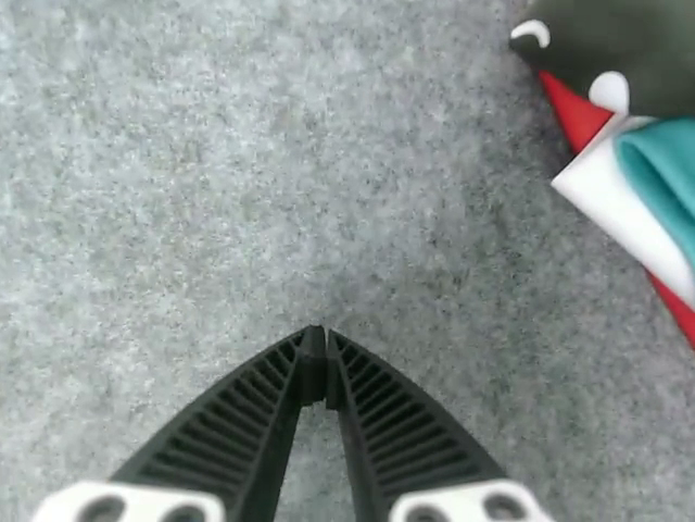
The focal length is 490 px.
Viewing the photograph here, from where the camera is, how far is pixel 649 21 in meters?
0.091

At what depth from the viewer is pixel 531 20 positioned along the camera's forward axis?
0.110 m

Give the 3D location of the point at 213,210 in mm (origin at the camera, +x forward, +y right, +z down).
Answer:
(140, -41, -15)

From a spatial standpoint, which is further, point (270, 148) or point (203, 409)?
point (270, 148)

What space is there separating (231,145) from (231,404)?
0.077 m

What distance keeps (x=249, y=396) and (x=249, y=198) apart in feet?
0.201

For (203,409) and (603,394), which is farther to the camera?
(603,394)

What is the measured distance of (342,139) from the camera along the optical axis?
0.143 meters

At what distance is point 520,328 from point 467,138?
2.22 inches

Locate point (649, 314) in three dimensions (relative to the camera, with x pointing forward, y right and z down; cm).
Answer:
(13.7, 8.1, 1.5)

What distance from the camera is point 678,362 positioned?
135mm

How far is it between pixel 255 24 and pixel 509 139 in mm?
83

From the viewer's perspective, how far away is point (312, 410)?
13.3cm

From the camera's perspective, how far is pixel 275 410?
9.5 centimetres

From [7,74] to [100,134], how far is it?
35 mm

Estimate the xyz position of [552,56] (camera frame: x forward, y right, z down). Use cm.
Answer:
(10.9, 4.3, -4.6)

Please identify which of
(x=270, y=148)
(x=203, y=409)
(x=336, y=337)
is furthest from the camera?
(x=270, y=148)

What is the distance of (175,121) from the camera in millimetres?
144

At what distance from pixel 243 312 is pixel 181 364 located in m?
0.022

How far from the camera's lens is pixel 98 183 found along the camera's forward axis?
141 mm

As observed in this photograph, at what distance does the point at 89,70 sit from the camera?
0.145 meters

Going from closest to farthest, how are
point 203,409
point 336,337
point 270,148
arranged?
point 203,409 < point 336,337 < point 270,148
